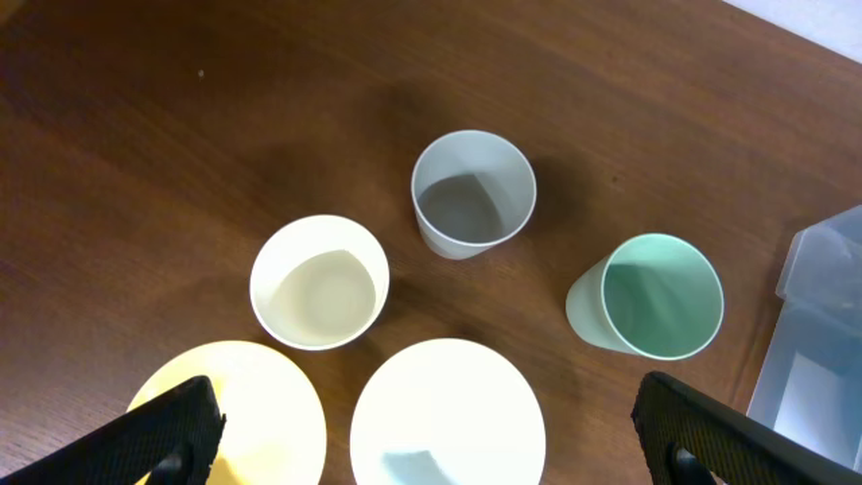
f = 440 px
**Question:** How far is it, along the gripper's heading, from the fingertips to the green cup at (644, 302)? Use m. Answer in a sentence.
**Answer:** The forward offset of the green cup at (644, 302) from the gripper's fingertips along the gripper's pointing direction is 0.207 m.

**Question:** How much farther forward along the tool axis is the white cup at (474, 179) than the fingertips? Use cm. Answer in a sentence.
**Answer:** The gripper's remaining advance to be level with the white cup at (474, 179) is 24.8 cm.

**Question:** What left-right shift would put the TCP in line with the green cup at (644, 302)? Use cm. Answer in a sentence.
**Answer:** The left/right gap between the gripper fingers and the green cup at (644, 302) measures 16.1 cm right.

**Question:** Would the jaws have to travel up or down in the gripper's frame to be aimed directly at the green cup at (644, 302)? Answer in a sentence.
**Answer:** To aim directly at the green cup at (644, 302), the end effector must shift, in its own frame, down.

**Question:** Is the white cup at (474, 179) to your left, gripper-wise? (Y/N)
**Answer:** N.

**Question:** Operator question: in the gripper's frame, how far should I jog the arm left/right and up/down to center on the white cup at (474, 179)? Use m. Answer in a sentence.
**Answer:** In the gripper's frame, pointing the fingers straight at the white cup at (474, 179) calls for a shift of 0.032 m right and 0.030 m down.

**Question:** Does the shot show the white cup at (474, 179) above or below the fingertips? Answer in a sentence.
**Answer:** The white cup at (474, 179) appears above the fingertips in the shot.

